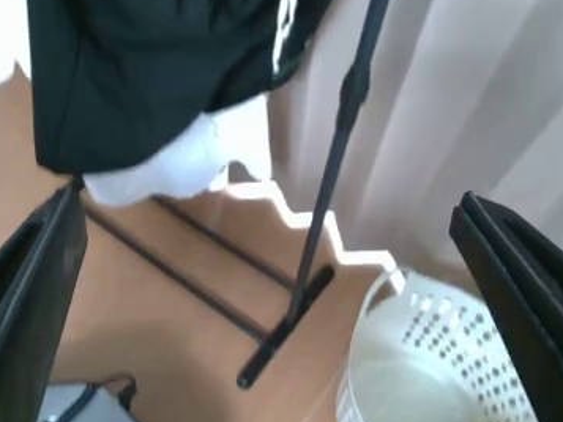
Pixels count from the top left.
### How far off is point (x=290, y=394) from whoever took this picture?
Approximately 1.21 m.

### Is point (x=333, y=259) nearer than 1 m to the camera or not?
No.

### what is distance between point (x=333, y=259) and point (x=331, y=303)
Approximately 0.13 m.

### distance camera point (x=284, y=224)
Approximately 1.46 m.

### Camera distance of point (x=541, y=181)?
Approximately 0.91 m.

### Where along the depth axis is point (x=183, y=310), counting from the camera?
Approximately 1.30 m.

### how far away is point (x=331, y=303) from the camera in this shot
Approximately 1.35 m.

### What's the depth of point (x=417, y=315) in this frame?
Approximately 1.14 m.

